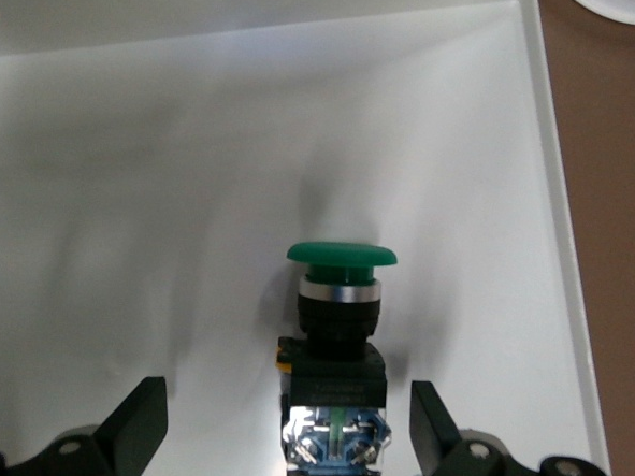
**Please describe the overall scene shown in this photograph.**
A push-button switch with a green mushroom-shaped top and a partly transparent lower section is positioned in a white tray. Two black gripper fingers extend into view from the bottom left and bottom right. A brown surface is visible beyond the tray on the right.

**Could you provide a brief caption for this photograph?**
Green mushroom-head push button between gripper fingers

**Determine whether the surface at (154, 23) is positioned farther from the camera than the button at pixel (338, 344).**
Yes.

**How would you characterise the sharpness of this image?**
Somewhat soft, with slight blur

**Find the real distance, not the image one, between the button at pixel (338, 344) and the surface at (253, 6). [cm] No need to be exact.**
Around 14 centimetres.

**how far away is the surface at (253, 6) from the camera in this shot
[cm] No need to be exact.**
17 centimetres.

